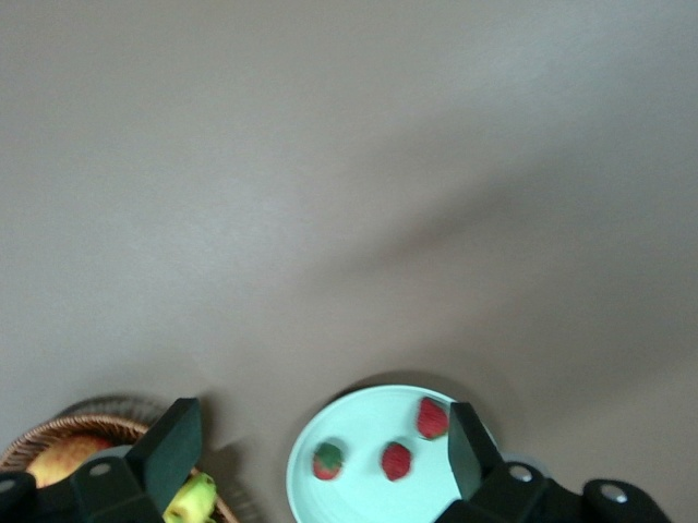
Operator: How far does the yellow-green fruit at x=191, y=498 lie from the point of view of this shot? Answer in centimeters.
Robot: 35.6 centimeters.
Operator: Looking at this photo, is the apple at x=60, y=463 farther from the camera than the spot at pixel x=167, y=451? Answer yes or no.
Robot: Yes.
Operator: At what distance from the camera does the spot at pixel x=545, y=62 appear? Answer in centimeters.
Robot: 35.2 centimeters.
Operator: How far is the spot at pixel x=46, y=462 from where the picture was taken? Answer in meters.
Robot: 0.348 meters.
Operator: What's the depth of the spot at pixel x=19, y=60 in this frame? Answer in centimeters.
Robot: 35.2 centimeters.
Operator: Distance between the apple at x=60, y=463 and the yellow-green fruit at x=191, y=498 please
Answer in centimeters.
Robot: 11.1 centimeters.
